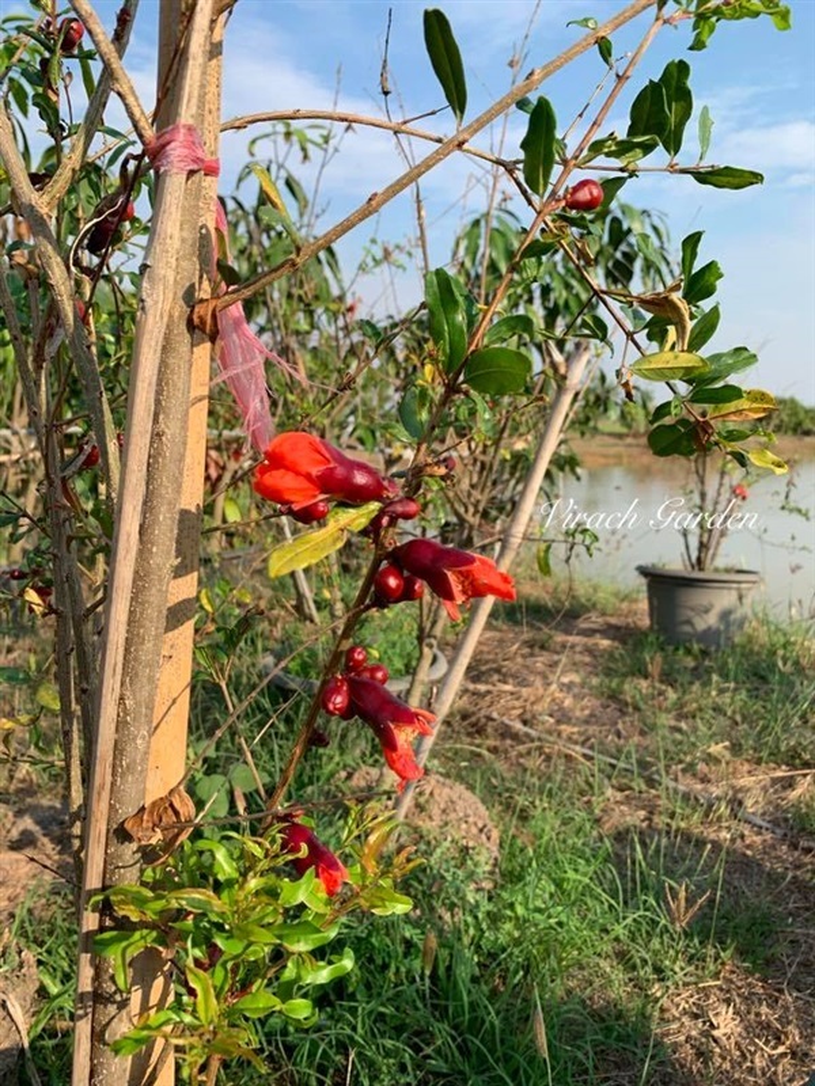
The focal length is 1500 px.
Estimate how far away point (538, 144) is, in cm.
66.5
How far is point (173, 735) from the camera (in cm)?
73.3
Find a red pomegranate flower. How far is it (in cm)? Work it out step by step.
Position in the image: (315, 474)
Endpoints: (260, 464), (394, 488)
Apparent size = √((394 - 260)² + (488 - 464)²) = 136 px
True size ≈ 5.7 cm
Distance = focal length · true size / apparent size = 1500 · 5.7 / 136 = 62.9 cm
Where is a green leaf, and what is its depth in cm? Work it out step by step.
Position in the image: (446, 60)
Endpoints: (431, 8), (459, 124)
Apparent size = √((459 - 431)² + (124 - 8)²) = 119 px
True size ≈ 5.2 cm
Distance = focal length · true size / apparent size = 1500 · 5.2 / 119 = 65.5 cm
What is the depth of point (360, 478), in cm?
62.9
